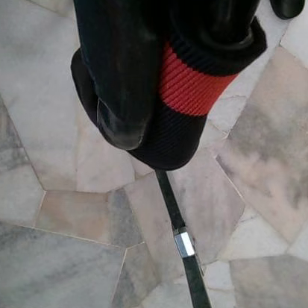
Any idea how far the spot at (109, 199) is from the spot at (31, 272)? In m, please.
0.304 m
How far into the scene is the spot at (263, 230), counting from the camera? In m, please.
0.778 m
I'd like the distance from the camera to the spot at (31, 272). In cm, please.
78.7 cm
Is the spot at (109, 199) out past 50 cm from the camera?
yes
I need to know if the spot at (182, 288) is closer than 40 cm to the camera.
no
